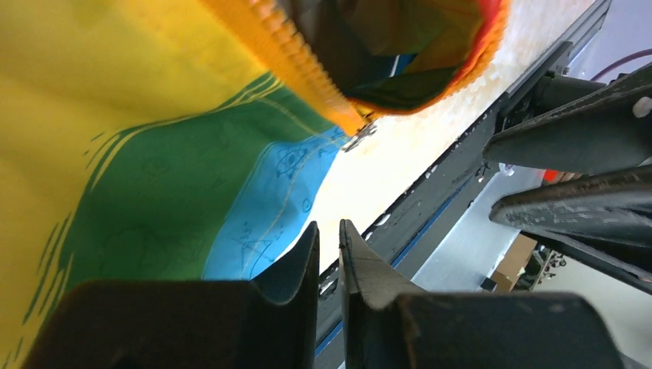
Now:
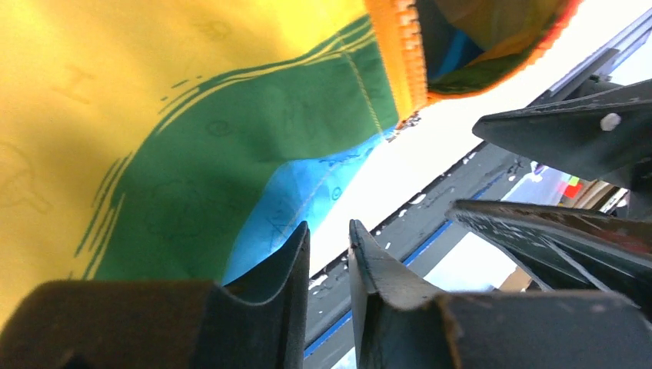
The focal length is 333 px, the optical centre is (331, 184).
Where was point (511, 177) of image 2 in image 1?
[480, 179]
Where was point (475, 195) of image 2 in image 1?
[445, 203]
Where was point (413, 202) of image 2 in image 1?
[378, 224]
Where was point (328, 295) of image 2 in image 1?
hidden
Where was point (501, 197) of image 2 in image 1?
[475, 197]
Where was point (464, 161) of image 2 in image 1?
[426, 176]
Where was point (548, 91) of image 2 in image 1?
[505, 93]
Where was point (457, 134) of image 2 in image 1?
[413, 154]
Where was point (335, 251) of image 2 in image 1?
hidden
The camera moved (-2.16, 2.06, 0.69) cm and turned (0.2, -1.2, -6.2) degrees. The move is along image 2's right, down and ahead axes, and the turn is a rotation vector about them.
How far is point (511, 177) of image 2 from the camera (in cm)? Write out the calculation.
Match in image 1: (480, 179)
Lens distortion: small
Corrected for the turn = (480, 179) rotated by (-0.2, 1.2, 6.2) degrees = (488, 197)
Parallax in x = 488 − 511 = -23 px
Pixels from centre = 488 − 331 = 157 px
Depth = (focal length × move right − pixels from centre × move ahead) / parallax = (333 × (-2.16) − 157 × 0.69) / (-23) = (-719.28 − 108.33) / (-23) = -827.61 / (-23) = 36.0 cm
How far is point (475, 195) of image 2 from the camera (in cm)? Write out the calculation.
Match in image 1: (445, 203)
Lens distortion: small
Corrected for the turn = (445, 203) rotated by (-0.2, 1.2, 6.2) degrees = (450, 217)
Parallax in x = 450 − 475 = -25 px
Pixels from centre = 450 − 331 = 119 px
Depth = (focal length × move right − pixels from centre × move ahead) / parallax = (333 × (-2.16) − 119 × 0.69) / (-25) = (-719.28 − 82.11) / (-25) = -801.39 / (-25) = 32.1 cm
